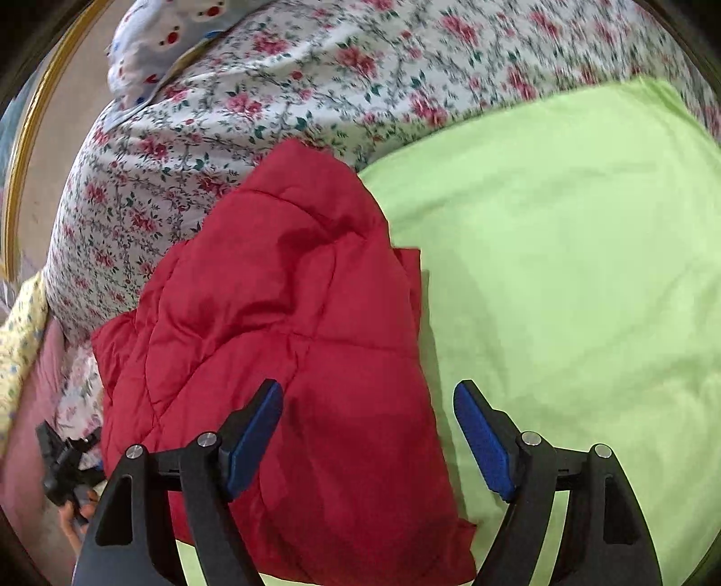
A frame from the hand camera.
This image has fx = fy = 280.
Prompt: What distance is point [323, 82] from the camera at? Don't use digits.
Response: ten inches

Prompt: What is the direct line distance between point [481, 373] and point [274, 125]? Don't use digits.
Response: thirteen inches

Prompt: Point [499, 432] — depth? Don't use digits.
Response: three inches

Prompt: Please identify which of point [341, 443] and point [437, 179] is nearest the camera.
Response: point [341, 443]

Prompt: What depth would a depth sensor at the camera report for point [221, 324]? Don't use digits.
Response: five inches

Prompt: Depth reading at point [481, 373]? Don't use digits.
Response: six inches

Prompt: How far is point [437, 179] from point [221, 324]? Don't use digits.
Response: nine inches

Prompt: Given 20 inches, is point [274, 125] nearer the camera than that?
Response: yes

